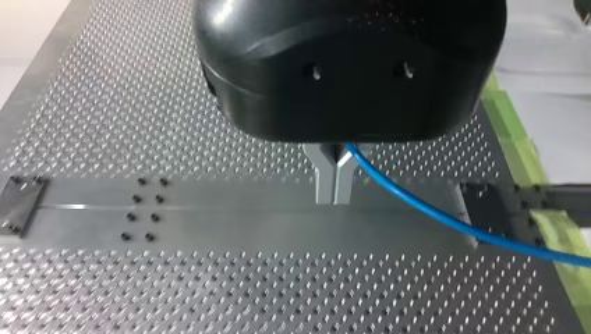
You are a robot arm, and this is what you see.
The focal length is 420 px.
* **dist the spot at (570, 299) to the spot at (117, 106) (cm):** 69.2
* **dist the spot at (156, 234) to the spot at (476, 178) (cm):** 44.9
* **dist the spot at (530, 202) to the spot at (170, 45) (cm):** 66.3
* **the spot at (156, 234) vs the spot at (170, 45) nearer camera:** spot at (156, 234)
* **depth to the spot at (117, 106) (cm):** 68.7
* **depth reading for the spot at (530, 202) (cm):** 59.0
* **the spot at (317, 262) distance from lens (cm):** 52.4
